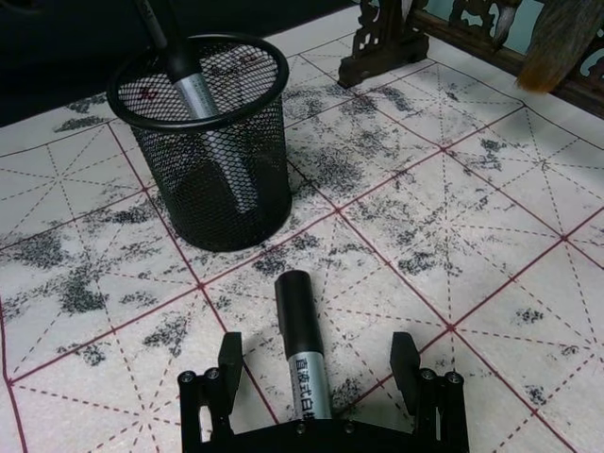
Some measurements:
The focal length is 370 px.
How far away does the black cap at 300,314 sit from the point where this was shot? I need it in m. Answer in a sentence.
The black cap at 300,314 has a depth from the camera of 0.187 m.
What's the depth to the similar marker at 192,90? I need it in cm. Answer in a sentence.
The similar marker at 192,90 lies at roughly 19.8 cm from the camera.
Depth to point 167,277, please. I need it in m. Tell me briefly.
The depth of point 167,277 is 0.221 m.
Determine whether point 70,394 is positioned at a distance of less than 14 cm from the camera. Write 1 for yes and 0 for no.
0
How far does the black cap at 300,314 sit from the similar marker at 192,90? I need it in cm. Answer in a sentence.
Between the similar marker at 192,90 and the black cap at 300,314, the distance is 13.1 cm.
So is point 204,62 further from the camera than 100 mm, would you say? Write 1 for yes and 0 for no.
1
